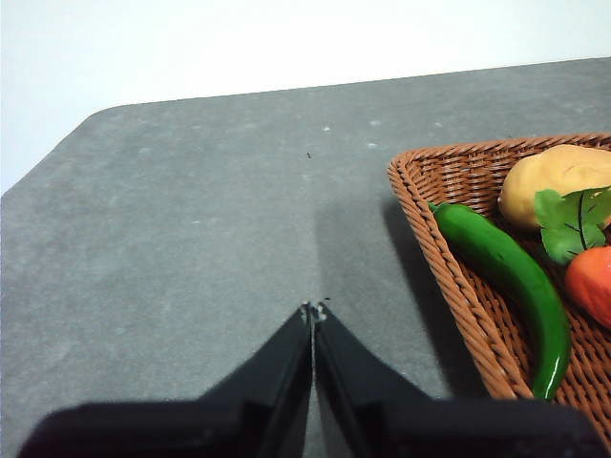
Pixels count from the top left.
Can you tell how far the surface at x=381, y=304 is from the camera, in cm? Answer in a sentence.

The camera is 29.5 cm from the surface at x=381, y=304.

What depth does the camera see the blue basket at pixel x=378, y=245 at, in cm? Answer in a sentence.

I can't spot any blue basket.

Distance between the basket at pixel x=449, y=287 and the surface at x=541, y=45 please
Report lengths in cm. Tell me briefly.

Best guess: 64.6 cm.

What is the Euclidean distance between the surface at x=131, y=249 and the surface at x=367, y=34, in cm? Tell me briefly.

Looks like 49.7 cm.

